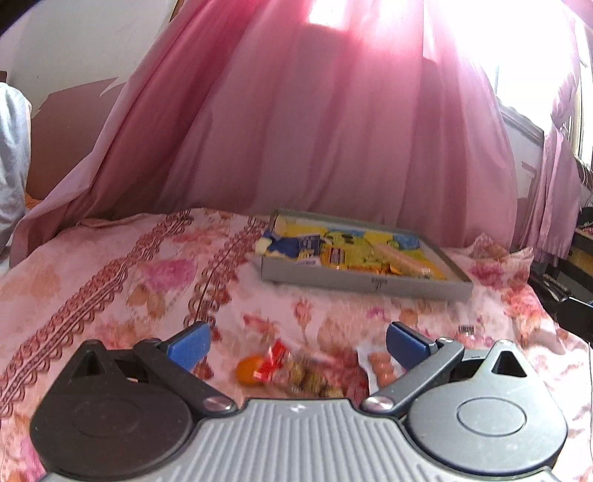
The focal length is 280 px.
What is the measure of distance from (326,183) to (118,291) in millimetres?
526

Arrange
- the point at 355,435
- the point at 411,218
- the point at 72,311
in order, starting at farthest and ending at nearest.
the point at 411,218 > the point at 72,311 > the point at 355,435

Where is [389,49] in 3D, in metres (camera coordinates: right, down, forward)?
(0.215, -0.495, 0.490)

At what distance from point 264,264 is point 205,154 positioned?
0.332 meters

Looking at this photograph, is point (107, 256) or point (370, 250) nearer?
point (107, 256)

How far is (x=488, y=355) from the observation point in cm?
7.4

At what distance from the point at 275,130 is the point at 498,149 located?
540mm

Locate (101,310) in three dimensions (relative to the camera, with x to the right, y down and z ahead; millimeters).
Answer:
(-256, 69, 285)

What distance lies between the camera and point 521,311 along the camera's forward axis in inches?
16.96

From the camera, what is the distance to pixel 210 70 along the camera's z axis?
1.562 feet

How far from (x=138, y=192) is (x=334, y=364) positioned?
57.6cm

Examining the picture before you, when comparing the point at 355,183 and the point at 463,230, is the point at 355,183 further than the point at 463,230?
Yes

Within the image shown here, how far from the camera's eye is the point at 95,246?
1.276ft

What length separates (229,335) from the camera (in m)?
0.306

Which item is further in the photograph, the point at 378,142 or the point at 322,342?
the point at 378,142

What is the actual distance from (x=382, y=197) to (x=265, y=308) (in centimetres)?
48.0

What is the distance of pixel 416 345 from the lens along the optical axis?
10.4cm

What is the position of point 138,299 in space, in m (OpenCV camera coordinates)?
(-0.209, 0.055, 0.311)

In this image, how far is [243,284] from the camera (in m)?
0.365

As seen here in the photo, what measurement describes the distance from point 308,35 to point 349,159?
35.4 cm

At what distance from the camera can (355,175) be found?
654mm

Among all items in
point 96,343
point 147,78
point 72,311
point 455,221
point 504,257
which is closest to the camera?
point 96,343

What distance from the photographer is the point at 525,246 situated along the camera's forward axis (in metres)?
0.702
